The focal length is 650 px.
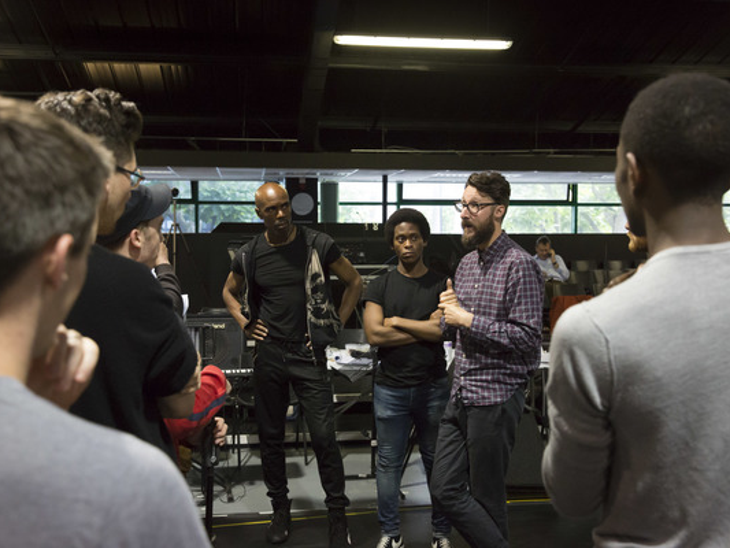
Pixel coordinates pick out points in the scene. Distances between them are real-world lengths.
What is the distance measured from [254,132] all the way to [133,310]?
10.7 metres

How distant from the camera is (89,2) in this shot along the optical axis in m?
8.15

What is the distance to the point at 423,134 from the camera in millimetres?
12038

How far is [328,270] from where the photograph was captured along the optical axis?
3670 mm

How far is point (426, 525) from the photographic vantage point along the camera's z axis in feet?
12.1

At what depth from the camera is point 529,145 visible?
12240mm

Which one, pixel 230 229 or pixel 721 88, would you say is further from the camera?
pixel 230 229

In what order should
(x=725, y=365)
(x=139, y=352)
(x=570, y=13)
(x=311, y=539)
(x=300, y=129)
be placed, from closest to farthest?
1. (x=725, y=365)
2. (x=139, y=352)
3. (x=311, y=539)
4. (x=570, y=13)
5. (x=300, y=129)

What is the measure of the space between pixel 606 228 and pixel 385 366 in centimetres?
1198

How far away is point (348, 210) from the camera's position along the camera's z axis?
44.2 feet

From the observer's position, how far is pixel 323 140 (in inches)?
474

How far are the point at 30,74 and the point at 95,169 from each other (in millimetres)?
10776

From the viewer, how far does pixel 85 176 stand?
64 centimetres

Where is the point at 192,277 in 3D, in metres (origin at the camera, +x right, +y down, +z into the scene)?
(-2.54, 0.05, 9.56)

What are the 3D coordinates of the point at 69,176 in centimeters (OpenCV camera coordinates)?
(-28, -9, 62)

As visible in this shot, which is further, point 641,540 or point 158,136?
point 158,136

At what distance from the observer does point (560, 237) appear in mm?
11321

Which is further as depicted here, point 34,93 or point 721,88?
point 34,93

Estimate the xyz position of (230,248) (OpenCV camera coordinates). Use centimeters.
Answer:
(-162, -31, 785)

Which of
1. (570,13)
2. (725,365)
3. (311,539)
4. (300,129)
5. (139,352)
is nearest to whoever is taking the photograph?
(725,365)

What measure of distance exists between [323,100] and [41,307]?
36.2 feet

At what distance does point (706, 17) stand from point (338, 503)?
29.8 ft

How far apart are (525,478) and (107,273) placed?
3.60 meters
